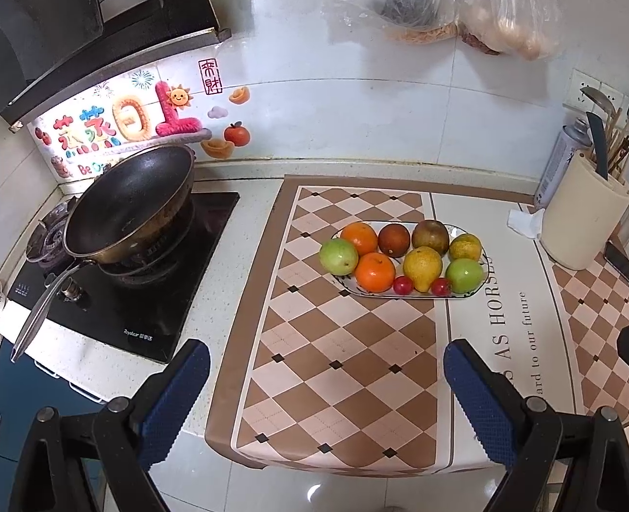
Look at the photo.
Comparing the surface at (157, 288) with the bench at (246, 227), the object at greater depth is the bench at (246, 227).
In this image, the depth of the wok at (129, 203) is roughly 0.560 metres.
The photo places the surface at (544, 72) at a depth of 0.359 metres.
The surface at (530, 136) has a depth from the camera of 0.480 metres.
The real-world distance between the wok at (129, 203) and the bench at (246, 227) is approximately 0.281 metres.
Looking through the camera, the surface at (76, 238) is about 0.443 metres away.
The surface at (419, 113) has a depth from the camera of 0.512 metres.
